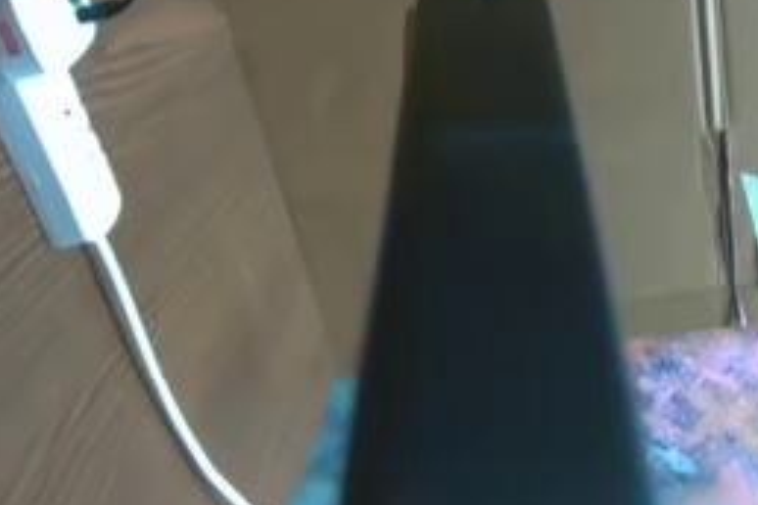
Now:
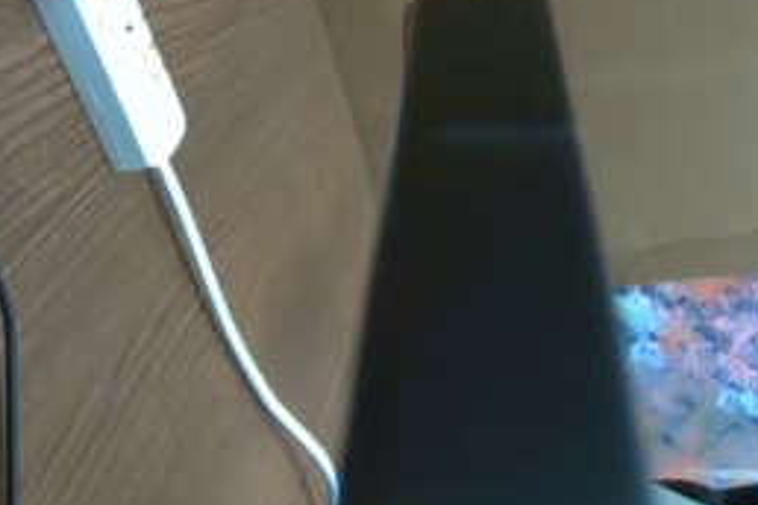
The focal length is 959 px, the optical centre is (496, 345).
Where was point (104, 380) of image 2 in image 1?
[42, 448]
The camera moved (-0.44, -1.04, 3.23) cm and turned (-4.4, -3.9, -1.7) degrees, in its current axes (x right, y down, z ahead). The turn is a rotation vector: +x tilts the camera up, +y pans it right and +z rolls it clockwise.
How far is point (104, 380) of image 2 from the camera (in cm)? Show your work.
In image 1: (42, 448)
Lens distortion: small
Corrected for the turn = (42, 448) rotated by (4.4, 3.9, 1.7) degrees = (120, 360)
Shift in y = 360 - 380 = -20 px
Pixels from centre = 360 - 345 = 15 px
Depth = (focal length × move down - pixels from centre × move ahead) / shift = (959 × (-1.04) - 15 × 3.23) / (-20) = (-997.36 - 48.45) / (-20) = -1045.81 / (-20) = 52.3 cm
